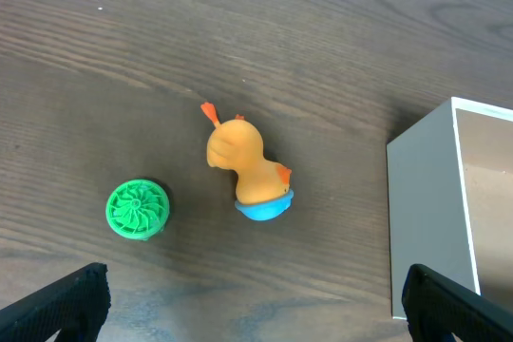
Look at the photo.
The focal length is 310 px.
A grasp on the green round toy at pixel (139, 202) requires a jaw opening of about 5.1 cm.
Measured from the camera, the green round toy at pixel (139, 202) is 26.0 cm away.
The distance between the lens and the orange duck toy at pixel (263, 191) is 26.6 cm.
